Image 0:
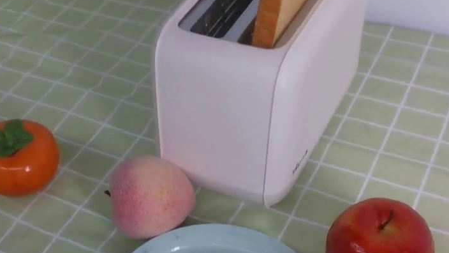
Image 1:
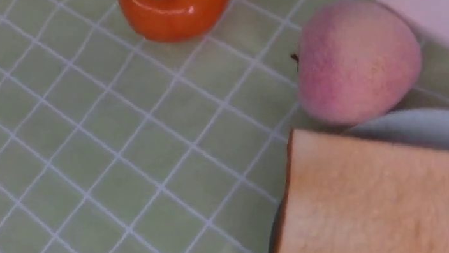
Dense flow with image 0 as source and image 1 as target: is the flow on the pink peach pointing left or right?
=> right
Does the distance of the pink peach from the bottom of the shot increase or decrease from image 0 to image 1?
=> increase
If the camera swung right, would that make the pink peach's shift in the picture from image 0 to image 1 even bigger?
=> no
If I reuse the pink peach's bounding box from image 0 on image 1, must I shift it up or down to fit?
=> up
